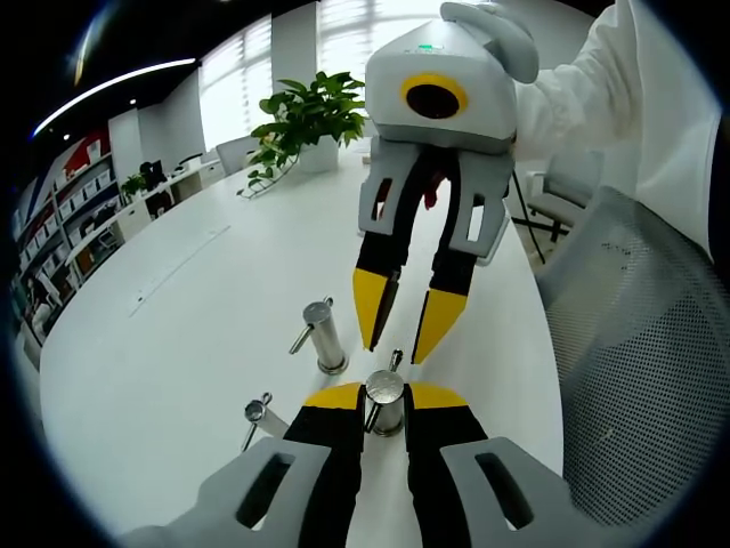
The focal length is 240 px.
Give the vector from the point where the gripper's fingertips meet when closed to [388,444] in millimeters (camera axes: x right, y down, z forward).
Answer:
(1, 58, 26)

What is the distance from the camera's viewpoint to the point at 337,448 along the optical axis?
0.198 ft

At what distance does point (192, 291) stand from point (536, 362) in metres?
0.44

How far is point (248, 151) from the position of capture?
1.31m

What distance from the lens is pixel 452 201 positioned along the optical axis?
12.8cm

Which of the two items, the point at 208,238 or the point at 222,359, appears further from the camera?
the point at 208,238

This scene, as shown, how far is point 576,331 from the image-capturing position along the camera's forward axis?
0.20 metres

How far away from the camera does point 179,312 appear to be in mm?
242

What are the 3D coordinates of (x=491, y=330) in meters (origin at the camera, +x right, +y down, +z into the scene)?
(0.109, 0.051, 0.219)

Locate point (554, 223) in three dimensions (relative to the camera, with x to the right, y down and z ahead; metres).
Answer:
(1.576, -0.505, 1.750)

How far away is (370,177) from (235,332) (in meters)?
0.21

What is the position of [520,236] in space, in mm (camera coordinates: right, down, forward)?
(1275, -384, 1937)

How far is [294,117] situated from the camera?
0.60 metres

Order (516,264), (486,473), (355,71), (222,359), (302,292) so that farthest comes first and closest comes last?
1. (355,71)
2. (516,264)
3. (302,292)
4. (222,359)
5. (486,473)

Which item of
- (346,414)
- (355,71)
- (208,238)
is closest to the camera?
(346,414)

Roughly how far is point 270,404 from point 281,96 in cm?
81.0

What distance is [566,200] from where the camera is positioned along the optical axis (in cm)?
155.9

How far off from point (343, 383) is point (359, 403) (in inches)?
3.99

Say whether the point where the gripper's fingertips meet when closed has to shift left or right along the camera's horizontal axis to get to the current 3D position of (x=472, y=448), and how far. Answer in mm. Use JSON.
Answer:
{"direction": "right", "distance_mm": 23}

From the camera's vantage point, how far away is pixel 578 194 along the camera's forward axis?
58.66 inches

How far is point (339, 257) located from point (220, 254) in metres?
0.23

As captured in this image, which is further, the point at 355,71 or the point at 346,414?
the point at 355,71

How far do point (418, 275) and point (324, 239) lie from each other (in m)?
0.17

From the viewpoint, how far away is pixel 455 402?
0.08 m

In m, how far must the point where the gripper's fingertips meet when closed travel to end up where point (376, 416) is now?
0.02

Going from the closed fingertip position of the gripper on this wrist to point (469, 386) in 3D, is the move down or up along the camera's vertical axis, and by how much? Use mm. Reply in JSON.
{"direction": "down", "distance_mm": 29}

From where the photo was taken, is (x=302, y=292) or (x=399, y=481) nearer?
(x=399, y=481)
